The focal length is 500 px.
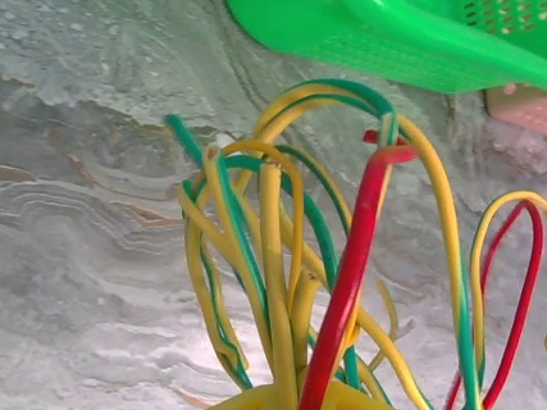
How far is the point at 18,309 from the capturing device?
0.178 m

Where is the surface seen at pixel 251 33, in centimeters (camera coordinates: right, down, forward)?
(-1.1, -8.6, 25.6)

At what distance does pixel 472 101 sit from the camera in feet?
1.263

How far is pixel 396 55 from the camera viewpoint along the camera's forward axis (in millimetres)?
253

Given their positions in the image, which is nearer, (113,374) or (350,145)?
(113,374)

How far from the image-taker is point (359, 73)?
31.2 cm

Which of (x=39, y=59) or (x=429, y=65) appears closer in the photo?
(x=39, y=59)

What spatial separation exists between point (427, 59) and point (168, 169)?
0.141 m

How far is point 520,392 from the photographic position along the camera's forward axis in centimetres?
35.3

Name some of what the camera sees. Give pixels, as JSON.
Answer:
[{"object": "cables", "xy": [296, 251]}]

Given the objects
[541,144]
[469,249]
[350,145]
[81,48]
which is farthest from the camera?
[541,144]

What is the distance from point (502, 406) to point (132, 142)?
301mm

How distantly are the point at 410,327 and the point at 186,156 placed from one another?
6.60 inches

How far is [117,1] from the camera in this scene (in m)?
0.225

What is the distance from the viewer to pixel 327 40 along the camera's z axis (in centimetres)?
23.6

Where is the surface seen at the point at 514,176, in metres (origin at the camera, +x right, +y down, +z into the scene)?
(0.196, -0.024, 0.403)

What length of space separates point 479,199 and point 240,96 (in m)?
0.208

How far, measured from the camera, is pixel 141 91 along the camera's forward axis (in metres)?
0.223
